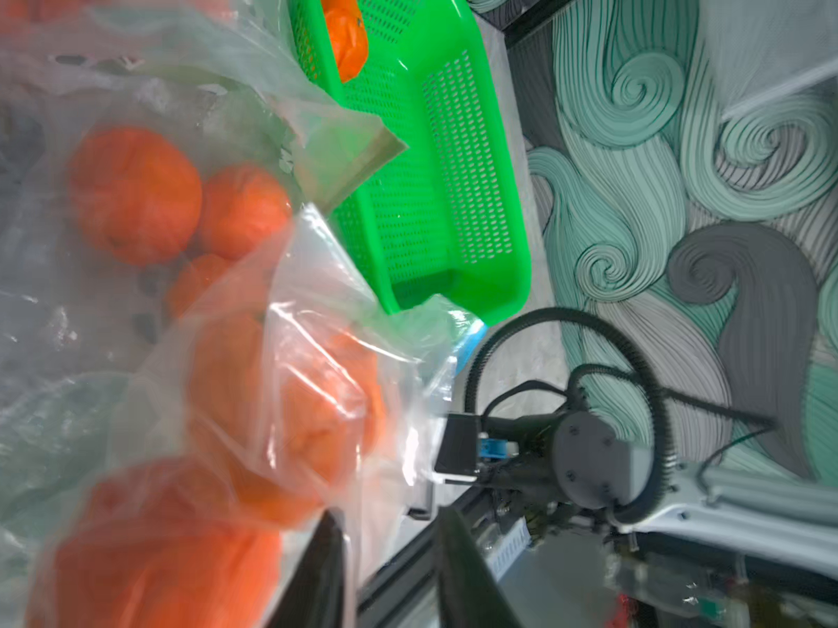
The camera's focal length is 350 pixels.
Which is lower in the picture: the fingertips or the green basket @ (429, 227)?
the fingertips

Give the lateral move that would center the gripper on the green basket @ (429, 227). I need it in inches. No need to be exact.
right 2 in

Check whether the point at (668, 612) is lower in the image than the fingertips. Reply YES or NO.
YES

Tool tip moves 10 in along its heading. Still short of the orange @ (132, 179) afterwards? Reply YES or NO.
NO

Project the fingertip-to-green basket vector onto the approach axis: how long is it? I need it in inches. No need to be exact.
16 in

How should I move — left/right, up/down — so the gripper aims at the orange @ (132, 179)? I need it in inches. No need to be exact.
left 6 in / up 3 in

